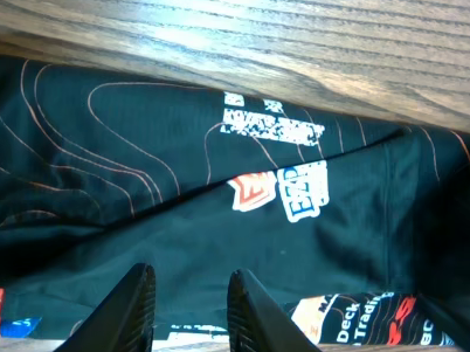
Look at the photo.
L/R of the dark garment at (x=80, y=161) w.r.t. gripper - Left.
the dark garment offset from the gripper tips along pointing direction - 0.079 metres.
